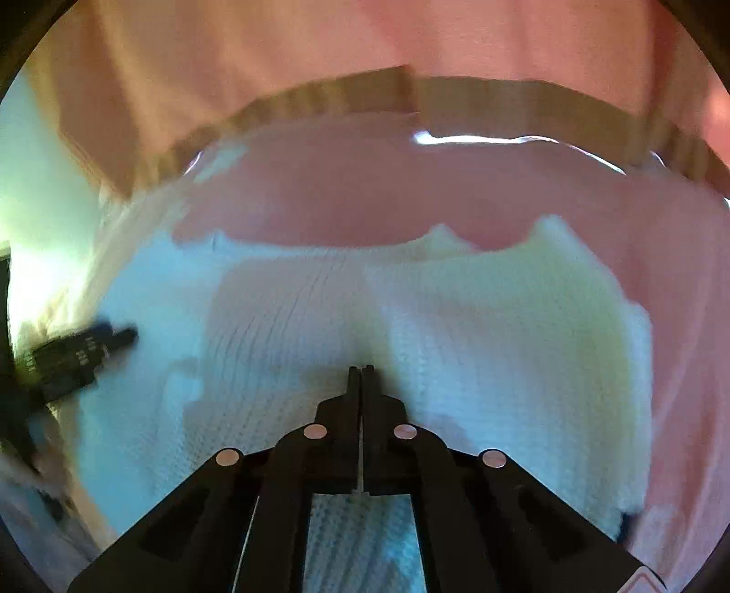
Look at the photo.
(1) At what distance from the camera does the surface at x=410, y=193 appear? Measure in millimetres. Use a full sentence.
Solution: The surface at x=410, y=193 appears at a camera distance of 212 millimetres.
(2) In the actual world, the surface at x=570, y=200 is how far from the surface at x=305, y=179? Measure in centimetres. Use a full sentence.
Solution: Taking depth into account, the surface at x=570, y=200 and the surface at x=305, y=179 are 25.0 centimetres apart.
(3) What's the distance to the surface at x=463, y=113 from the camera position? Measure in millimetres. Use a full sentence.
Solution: The surface at x=463, y=113 lies at roughly 221 millimetres from the camera.
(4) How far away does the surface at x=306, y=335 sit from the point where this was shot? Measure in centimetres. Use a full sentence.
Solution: From the viewpoint of this photo, the surface at x=306, y=335 is 12.9 centimetres away.
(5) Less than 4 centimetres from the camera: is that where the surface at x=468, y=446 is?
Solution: No.
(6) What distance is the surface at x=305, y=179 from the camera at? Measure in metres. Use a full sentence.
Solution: In this image, the depth of the surface at x=305, y=179 is roughly 0.258 metres.
